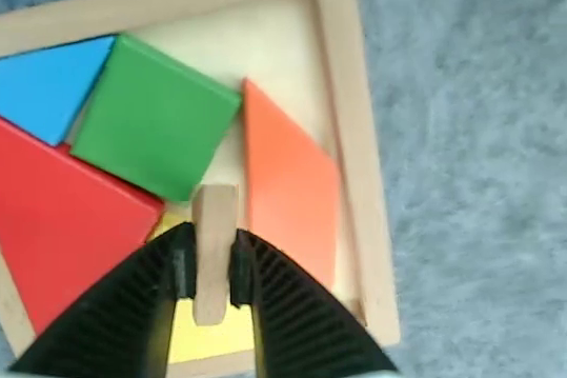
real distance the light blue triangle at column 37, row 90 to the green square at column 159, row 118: 3 centimetres
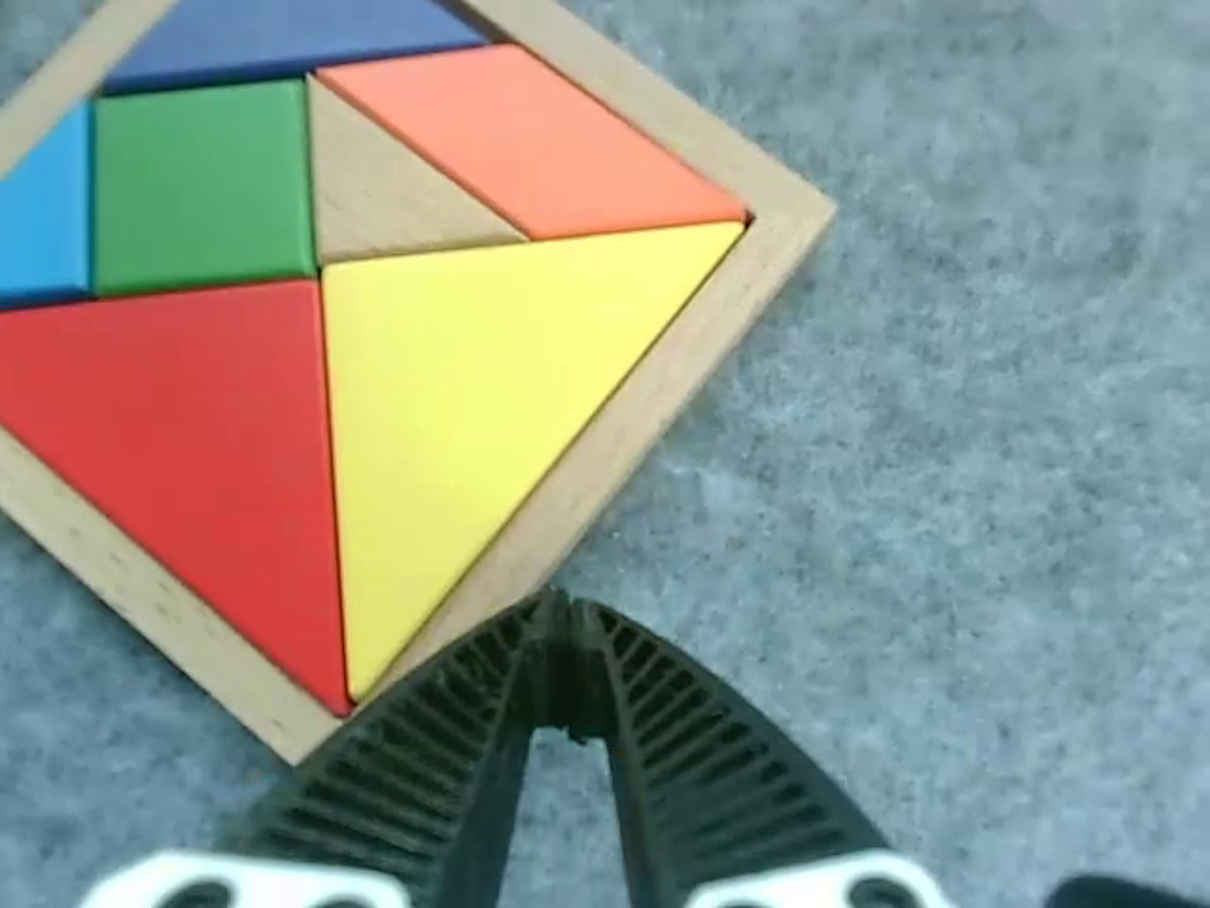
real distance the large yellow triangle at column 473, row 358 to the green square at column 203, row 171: 5 centimetres
